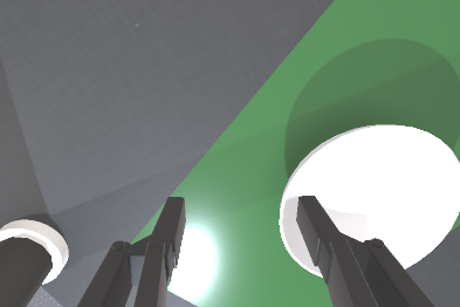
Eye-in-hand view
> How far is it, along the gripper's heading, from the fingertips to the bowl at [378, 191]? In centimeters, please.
17.2 cm
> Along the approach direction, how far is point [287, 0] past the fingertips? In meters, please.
0.173 m
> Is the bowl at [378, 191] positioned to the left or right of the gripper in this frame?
right
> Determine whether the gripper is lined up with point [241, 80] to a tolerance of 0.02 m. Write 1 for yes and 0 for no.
0
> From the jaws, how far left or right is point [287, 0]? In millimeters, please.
52 mm to the right
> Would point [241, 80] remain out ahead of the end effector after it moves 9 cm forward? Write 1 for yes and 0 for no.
1
